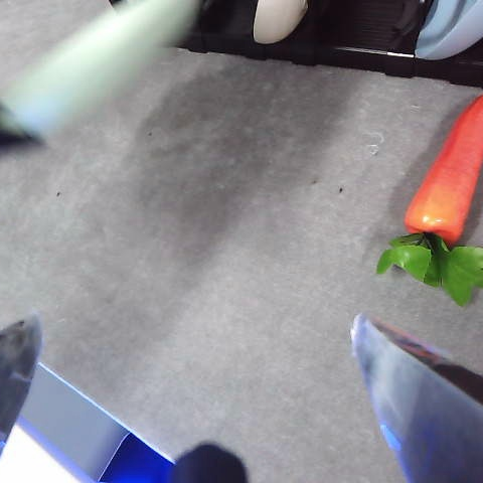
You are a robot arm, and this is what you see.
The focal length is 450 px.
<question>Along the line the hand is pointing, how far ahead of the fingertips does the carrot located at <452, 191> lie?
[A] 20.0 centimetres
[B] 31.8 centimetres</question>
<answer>[A] 20.0 centimetres</answer>
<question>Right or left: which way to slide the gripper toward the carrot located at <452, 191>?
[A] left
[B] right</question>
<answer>[B] right</answer>
